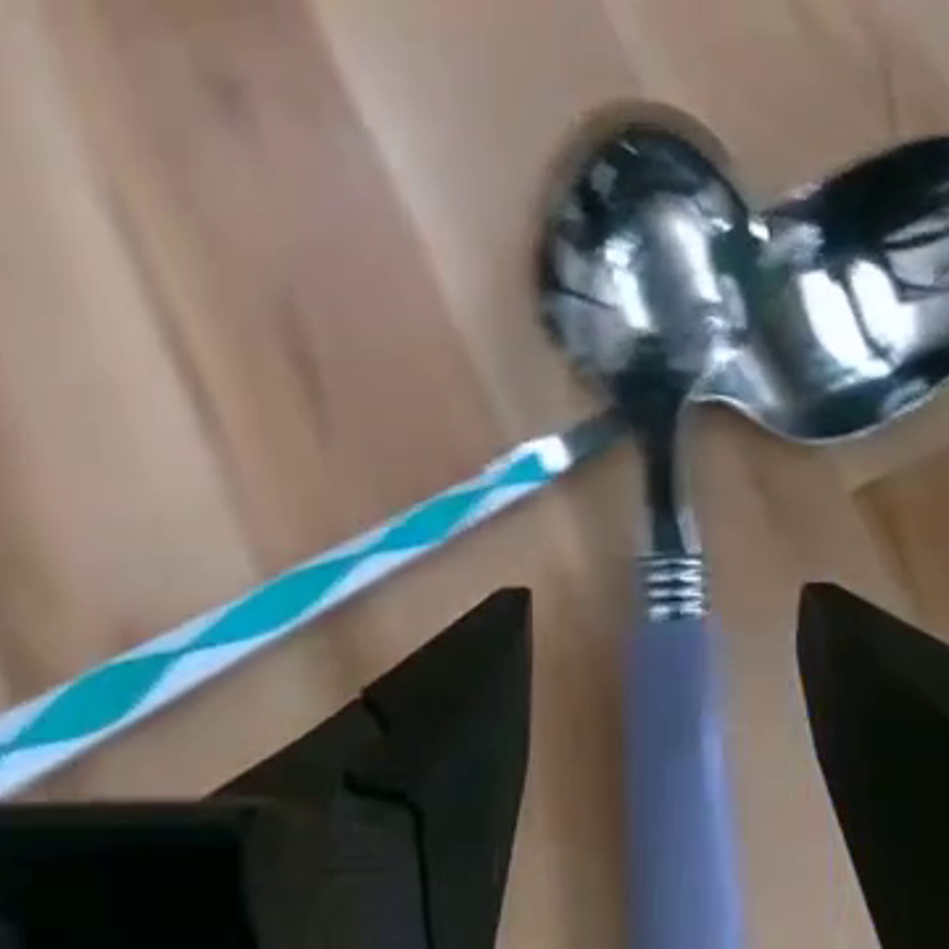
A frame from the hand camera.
### If the lilac-handled spoon near (660, 612) is struck on the side facing away from the teal striped spoon near (262, 612), which way does it get knocked from the camera's view, right or left?
left

### As the camera sees it, on which side, right or left, is the lilac-handled spoon near (660, 612) free to be touched without a sideways swipe also catching the teal striped spoon near (262, 612)?
right

